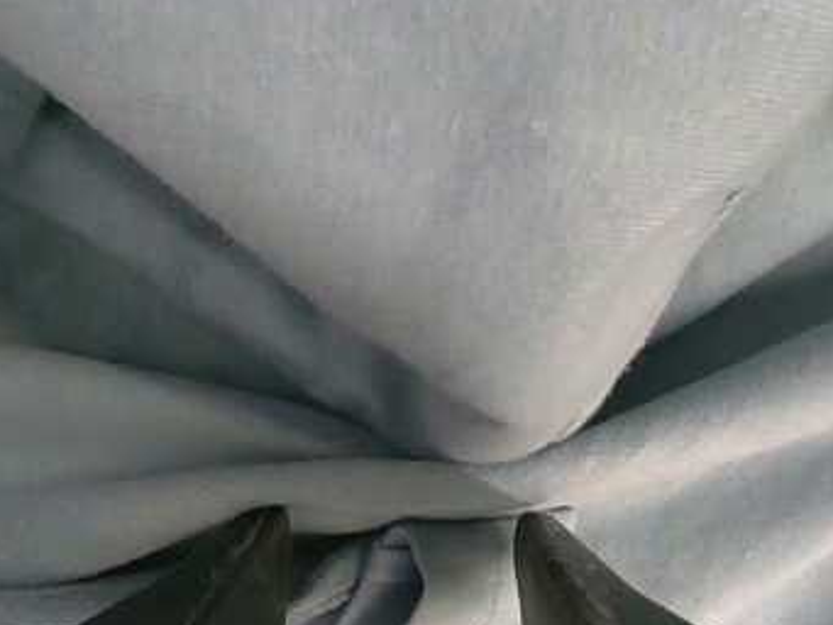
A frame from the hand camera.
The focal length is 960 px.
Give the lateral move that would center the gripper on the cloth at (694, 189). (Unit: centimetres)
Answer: Right by 2.9 centimetres
